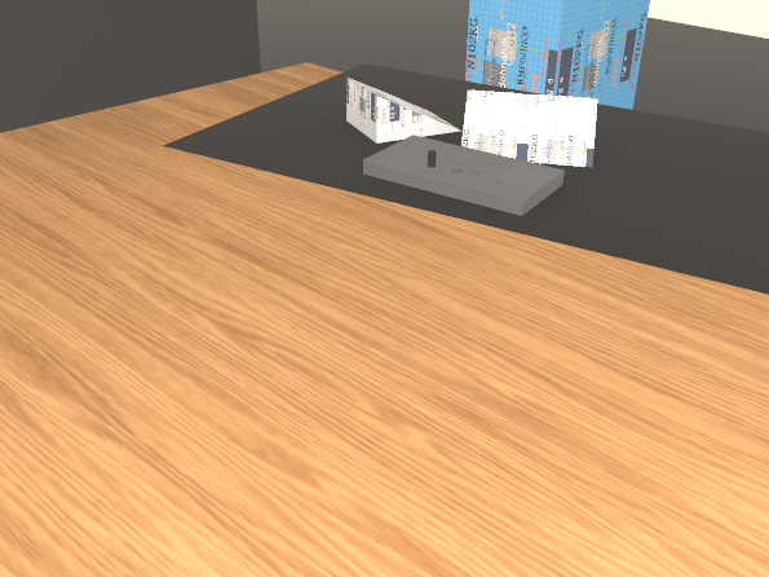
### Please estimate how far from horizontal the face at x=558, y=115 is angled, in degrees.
45

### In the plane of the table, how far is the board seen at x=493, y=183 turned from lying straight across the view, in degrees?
34

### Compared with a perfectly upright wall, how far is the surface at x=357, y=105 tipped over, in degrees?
0

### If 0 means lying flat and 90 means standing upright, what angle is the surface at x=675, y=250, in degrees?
0

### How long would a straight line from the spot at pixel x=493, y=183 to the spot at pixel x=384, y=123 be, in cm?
16.5

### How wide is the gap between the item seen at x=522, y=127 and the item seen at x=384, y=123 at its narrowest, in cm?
2.5

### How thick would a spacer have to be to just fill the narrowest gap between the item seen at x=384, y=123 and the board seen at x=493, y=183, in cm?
2.7

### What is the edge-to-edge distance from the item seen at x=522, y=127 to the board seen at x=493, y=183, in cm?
0.6

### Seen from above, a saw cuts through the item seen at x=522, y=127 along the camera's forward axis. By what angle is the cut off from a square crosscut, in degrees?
10

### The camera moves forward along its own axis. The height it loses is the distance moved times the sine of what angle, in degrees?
29

